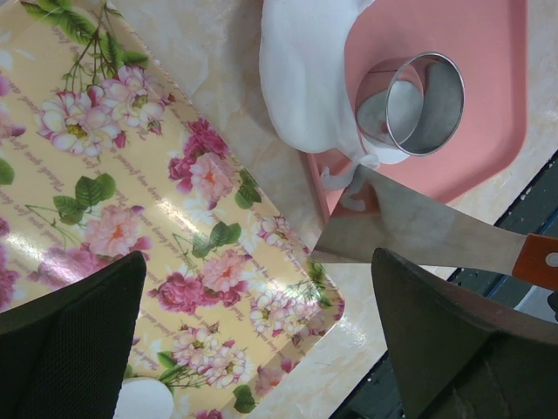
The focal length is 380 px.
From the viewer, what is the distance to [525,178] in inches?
15.70

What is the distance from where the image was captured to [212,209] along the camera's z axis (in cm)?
25.0

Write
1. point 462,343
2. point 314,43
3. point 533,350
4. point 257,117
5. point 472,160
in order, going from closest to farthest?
point 533,350 < point 462,343 < point 314,43 < point 257,117 < point 472,160

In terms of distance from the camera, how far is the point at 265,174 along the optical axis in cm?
26.4

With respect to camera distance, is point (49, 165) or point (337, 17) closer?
point (49, 165)

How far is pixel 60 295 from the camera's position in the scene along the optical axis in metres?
0.095

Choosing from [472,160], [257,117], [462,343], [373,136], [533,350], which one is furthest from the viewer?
[472,160]

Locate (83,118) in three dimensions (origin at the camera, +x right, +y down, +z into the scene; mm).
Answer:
(-107, -50, 200)

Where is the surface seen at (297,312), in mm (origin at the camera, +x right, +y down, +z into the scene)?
(15, 84, 312)

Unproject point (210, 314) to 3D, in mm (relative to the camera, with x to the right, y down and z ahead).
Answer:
(-50, 76, 272)

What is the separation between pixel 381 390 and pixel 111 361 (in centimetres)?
35.6

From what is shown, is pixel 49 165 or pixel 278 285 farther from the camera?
pixel 278 285

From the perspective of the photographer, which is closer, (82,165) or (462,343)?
(462,343)

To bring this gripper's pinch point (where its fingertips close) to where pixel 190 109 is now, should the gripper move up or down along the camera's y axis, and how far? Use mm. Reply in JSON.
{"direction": "up", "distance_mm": 77}

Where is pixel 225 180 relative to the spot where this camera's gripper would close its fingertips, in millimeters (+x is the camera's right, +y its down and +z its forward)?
(-29, -39, 100)

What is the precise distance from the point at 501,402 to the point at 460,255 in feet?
0.423

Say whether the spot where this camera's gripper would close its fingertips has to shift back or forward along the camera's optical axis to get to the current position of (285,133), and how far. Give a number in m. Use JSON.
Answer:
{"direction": "forward", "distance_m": 0.075}

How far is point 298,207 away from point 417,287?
0.180 metres

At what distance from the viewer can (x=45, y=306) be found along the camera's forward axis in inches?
3.41

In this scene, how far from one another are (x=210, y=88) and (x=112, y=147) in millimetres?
69

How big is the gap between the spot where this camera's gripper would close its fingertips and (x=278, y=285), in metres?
0.150

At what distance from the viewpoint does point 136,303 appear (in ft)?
0.436

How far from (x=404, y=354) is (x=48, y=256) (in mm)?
197

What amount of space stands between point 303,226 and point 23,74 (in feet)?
0.658

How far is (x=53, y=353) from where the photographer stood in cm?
7.9

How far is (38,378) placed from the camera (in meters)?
0.074

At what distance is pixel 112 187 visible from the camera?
0.216 metres
